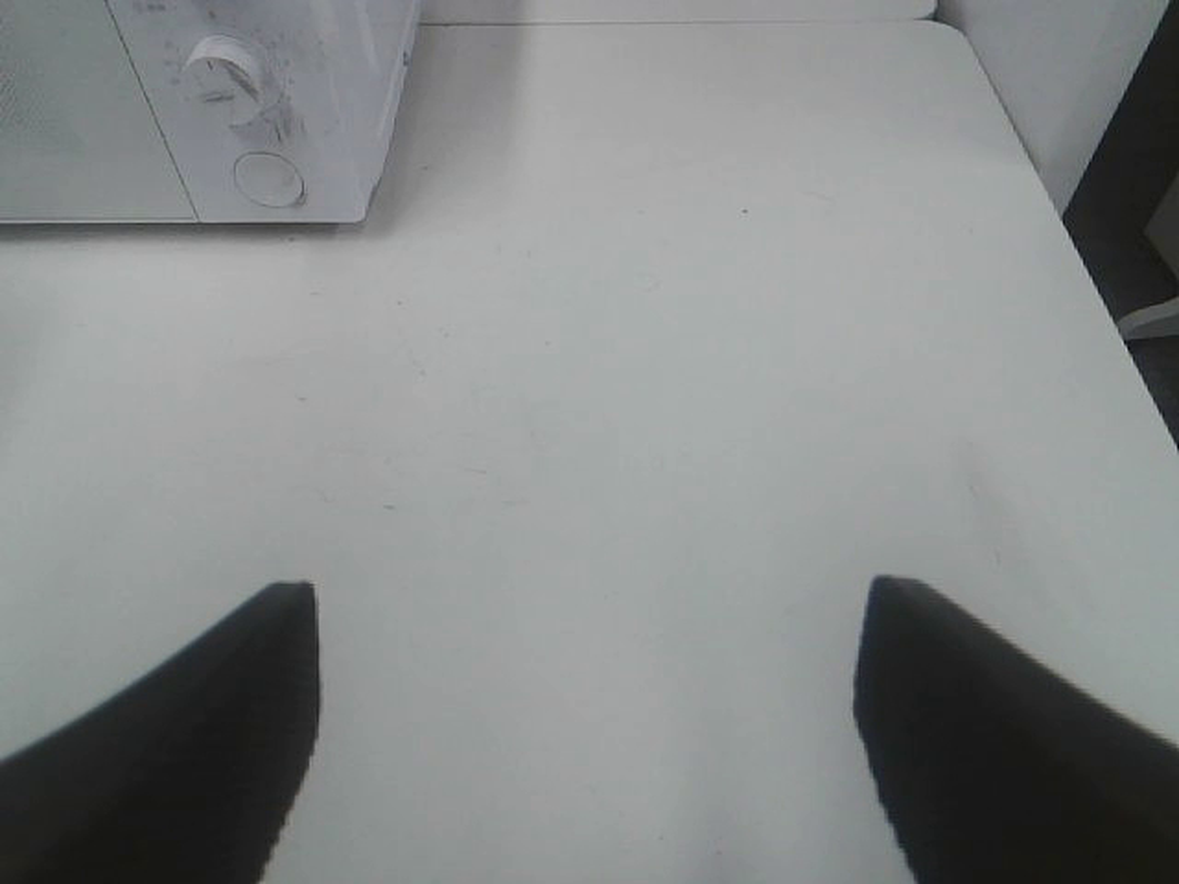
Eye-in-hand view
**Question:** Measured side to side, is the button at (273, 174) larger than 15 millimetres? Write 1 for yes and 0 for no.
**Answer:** 1

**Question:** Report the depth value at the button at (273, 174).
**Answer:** 19.3 inches

